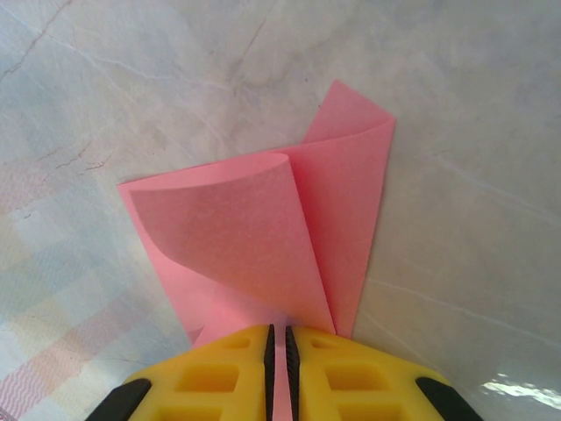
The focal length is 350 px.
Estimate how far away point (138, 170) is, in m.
0.095
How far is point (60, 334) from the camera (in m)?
0.203
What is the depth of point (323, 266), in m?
0.075
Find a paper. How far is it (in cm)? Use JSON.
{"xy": [256, 239], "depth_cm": 8.2}
